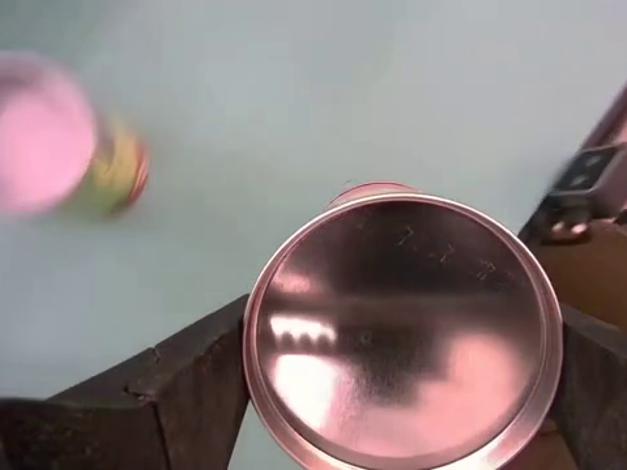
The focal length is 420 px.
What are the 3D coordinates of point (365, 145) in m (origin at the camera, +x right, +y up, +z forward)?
(0.037, 0.063, 0.295)

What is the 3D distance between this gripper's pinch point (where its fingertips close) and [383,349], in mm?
13

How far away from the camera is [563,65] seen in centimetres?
31.8

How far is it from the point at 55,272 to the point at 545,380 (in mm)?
275

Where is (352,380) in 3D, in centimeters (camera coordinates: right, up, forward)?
(0.9, -3.4, 9.8)

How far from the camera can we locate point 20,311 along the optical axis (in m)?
0.267

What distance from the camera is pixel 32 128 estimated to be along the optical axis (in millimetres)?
196

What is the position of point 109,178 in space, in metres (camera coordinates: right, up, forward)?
(-0.103, 0.029, 0.226)

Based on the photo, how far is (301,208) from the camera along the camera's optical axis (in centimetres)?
28.9

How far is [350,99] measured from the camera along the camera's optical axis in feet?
0.966

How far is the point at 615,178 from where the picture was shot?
26.3 centimetres

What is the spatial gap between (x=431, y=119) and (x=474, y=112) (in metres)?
0.035

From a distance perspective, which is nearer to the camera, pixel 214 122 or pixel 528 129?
pixel 214 122

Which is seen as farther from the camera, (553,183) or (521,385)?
(553,183)

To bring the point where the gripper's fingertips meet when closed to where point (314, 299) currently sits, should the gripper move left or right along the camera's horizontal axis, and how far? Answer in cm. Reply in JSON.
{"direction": "left", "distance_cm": 2.1}

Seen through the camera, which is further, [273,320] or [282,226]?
[282,226]

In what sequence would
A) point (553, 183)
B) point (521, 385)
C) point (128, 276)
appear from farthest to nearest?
1. point (553, 183)
2. point (128, 276)
3. point (521, 385)

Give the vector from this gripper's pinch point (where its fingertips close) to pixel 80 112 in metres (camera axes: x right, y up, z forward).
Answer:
(-0.125, 0.075, 0.092)

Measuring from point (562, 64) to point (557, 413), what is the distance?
0.326 m

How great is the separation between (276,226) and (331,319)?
192 mm

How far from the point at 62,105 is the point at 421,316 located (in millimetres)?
186

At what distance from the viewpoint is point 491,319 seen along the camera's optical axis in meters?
0.093

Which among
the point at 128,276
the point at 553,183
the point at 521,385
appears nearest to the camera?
the point at 521,385

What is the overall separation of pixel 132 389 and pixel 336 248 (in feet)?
0.158

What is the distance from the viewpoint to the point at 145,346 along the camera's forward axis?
275mm

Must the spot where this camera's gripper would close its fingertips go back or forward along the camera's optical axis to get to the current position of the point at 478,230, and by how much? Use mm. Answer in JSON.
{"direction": "back", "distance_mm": 20}

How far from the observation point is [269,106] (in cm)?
28.8
